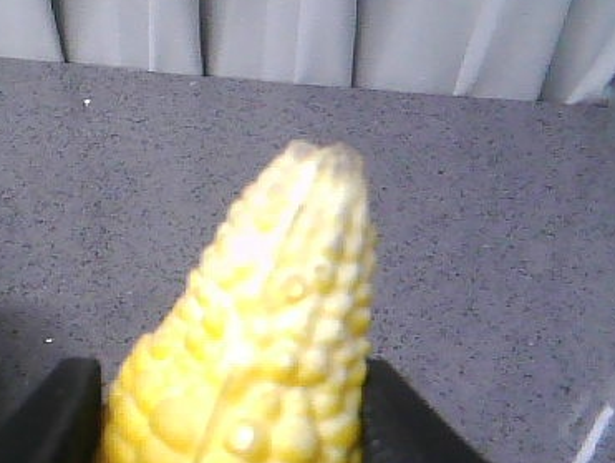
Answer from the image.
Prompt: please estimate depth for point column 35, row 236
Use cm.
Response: Approximately 58.1 centimeters.

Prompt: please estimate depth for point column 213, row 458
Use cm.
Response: Approximately 9.7 centimeters.

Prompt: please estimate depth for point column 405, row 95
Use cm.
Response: Approximately 70.3 centimeters.

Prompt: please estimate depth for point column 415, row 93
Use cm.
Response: Approximately 70.5 centimeters.

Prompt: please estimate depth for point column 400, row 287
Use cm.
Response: Approximately 57.3 centimeters.

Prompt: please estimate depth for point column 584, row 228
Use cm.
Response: Approximately 61.8 centimeters.

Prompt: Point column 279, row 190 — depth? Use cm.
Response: That's 11.1 centimeters.

